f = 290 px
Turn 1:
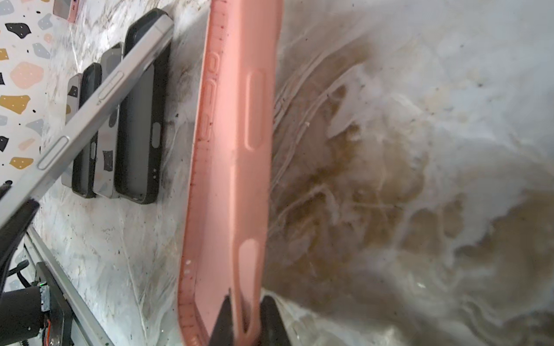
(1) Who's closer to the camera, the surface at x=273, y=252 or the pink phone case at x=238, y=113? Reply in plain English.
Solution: The pink phone case at x=238, y=113 is in front.
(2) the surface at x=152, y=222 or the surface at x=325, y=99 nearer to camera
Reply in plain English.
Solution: The surface at x=325, y=99 sits closer.
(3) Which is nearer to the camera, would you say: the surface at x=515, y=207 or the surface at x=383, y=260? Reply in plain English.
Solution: The surface at x=515, y=207 is in front.
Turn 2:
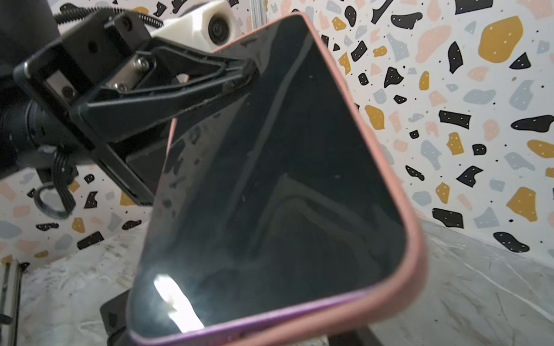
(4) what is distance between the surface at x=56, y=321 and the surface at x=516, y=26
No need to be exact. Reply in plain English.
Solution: I'd say 85 cm.
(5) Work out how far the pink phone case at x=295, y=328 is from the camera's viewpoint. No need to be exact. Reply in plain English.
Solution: About 6 cm.
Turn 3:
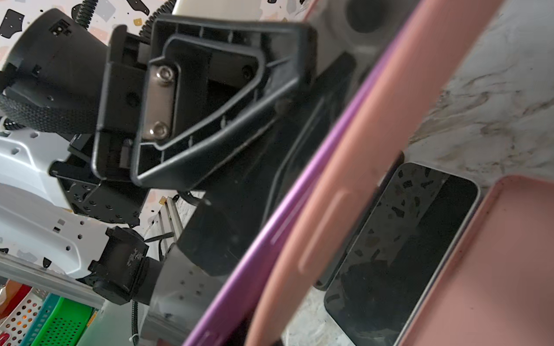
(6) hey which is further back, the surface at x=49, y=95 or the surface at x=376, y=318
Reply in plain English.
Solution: Looks like the surface at x=376, y=318.
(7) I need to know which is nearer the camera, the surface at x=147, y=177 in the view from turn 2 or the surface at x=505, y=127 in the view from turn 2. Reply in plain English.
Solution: The surface at x=147, y=177 in the view from turn 2 is nearer.
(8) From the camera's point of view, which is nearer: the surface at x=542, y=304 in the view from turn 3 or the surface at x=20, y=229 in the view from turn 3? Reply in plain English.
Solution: The surface at x=542, y=304 in the view from turn 3 is in front.
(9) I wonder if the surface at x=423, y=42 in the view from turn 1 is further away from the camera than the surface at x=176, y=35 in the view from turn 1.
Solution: No
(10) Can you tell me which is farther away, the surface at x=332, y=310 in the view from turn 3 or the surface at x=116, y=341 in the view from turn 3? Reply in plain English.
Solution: The surface at x=116, y=341 in the view from turn 3.
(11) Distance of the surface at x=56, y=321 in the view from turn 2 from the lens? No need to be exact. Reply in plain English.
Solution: Depth: 47 cm.
